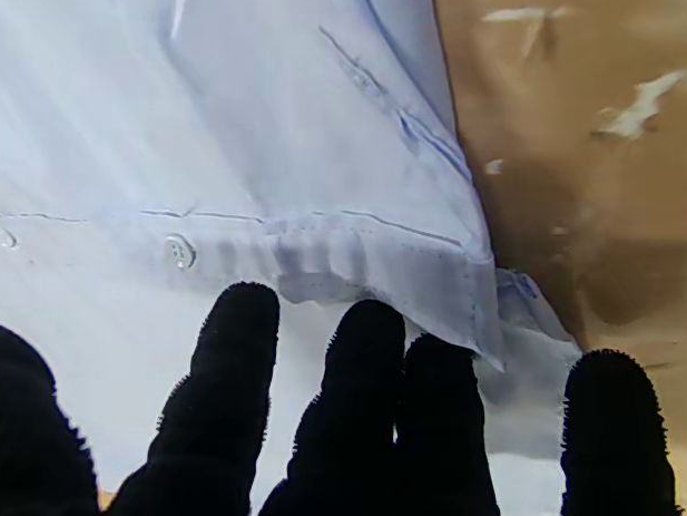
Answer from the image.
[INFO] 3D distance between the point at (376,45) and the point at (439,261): 4.9 centimeters
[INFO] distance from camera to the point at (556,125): 12.1 centimeters
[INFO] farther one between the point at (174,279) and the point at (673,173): the point at (174,279)
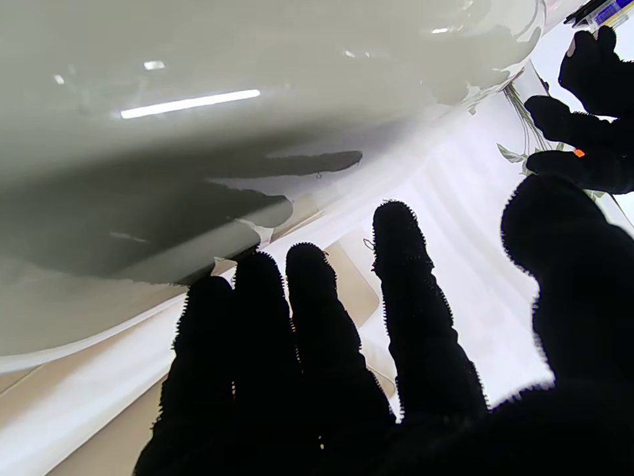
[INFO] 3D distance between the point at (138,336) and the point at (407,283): 35.8 centimeters
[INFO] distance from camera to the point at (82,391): 35.3 centimeters
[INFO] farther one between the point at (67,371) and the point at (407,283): the point at (67,371)
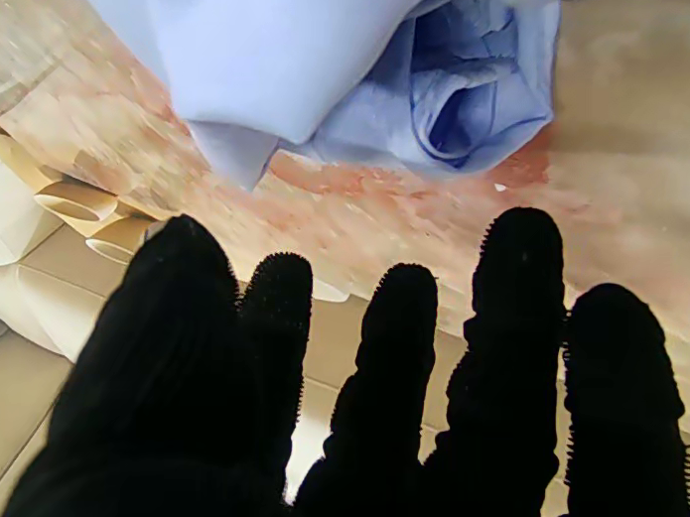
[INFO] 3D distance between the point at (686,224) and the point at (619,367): 9.6 centimeters
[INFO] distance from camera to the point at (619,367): 10.6 centimeters
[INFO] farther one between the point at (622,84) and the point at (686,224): the point at (686,224)
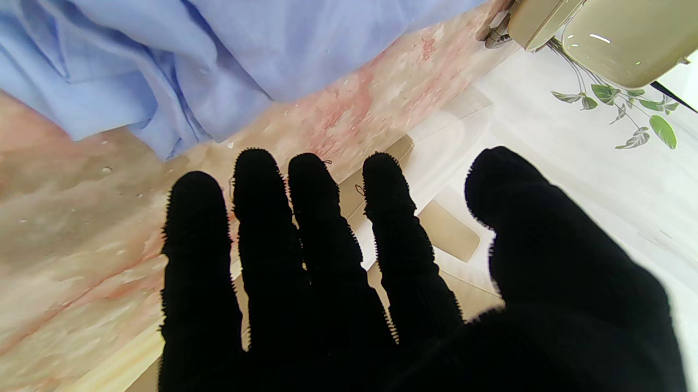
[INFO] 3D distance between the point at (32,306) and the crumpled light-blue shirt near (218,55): 24.8 centimeters
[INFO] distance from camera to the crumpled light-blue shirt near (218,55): 10.2 centimeters
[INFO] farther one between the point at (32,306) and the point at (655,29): the point at (655,29)
